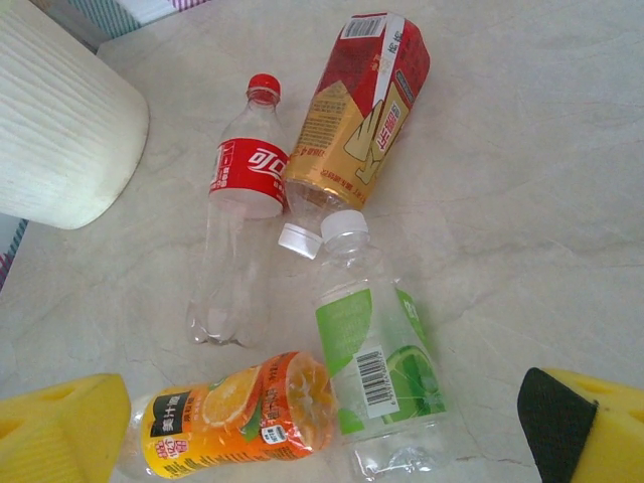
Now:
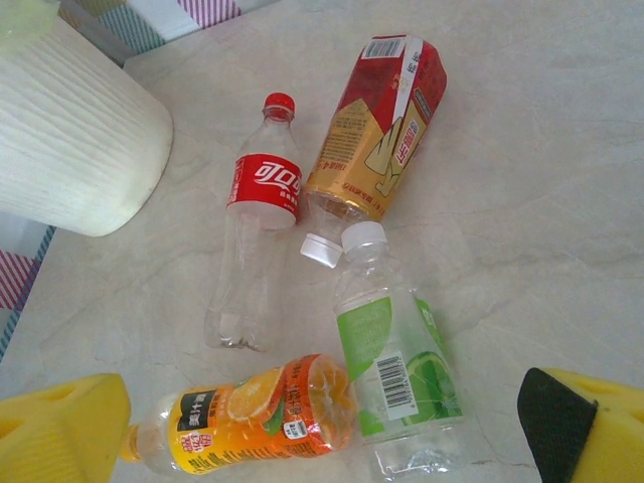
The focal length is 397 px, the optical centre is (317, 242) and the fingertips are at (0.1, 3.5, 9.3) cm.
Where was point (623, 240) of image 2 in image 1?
[610, 227]
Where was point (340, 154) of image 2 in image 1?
[318, 139]
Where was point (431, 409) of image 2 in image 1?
[413, 406]
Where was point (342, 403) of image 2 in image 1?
[323, 400]
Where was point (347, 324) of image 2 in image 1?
[326, 318]
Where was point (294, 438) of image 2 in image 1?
[273, 443]
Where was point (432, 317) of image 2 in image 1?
[414, 309]
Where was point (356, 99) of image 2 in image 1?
[335, 81]
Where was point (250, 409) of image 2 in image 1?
[225, 413]
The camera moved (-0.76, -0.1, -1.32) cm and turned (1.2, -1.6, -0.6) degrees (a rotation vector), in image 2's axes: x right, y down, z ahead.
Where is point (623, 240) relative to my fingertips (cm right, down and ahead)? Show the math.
Match in image 1: (610, 227)
Lens distortion: small
With the camera's turn undone = (610, 227) rotated by (-1.2, 1.6, 0.6) degrees = (627, 238)
Parallax in x = 627 - 623 = 4 px, too small to triangulate
Depth by eye ~ 23.5 cm
Right of the camera ~ 18.4 cm
Down from the camera ~ -0.1 cm
Offset = (right, down, depth) - fingertips = (18.4, -0.1, 23.5) - (0.1, 3.5, 9.3) = (18.3, -3.6, 14.2) cm
Between the fingers? no
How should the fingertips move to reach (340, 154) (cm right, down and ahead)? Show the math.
Match in image 1: (318, 139)
Lens distortion: small
With the camera's turn undone = (318, 139) rotated by (-1.2, 1.6, 0.6) degrees = (330, 148)
Parallax in x = 330 - 340 = -10 px
Pixels from centre = 330 - 317 = 13 px
Depth = (focal length * move right - pixels from centre * move ahead) / parallax = (397 * (-0.76) - 13 * (-1.32)) / (-10) = (-301.72 - (-17.16)) / (-10) = -284.56 / (-10) = 28.5 cm
Right of the camera = (x - centre x) * depth / focal length = (340 - 317) * 28.5 / 397 = 1.7 cm
Down from the camera = (y - centre y) * depth / focal length = (154 - 242) * 28.5 / 397 = -6.3 cm
Offset = (right, down, depth) - fingertips = (1.7, -6.3, 28.5) - (0.1, 3.5, 9.3) = (1.6, -9.8, 19.2) cm
Between the fingers? no
